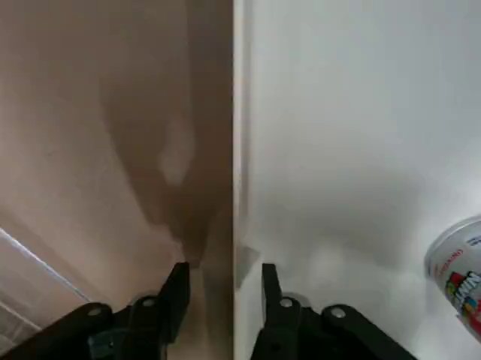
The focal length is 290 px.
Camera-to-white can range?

156 millimeters.

